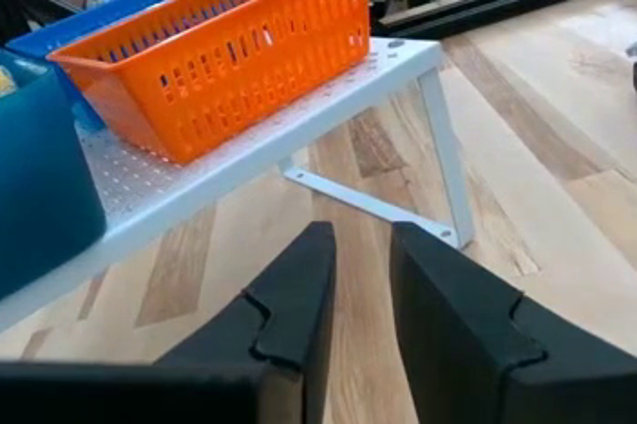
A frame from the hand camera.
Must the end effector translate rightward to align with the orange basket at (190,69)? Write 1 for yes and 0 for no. 0
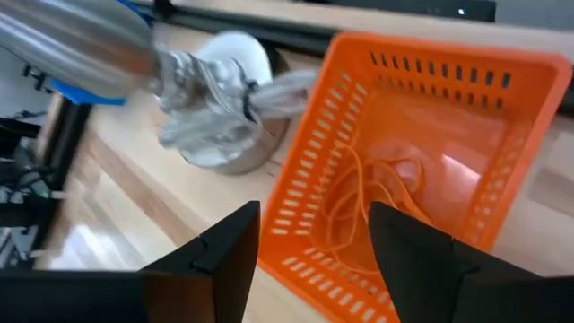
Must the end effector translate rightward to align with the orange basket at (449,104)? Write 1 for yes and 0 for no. 1
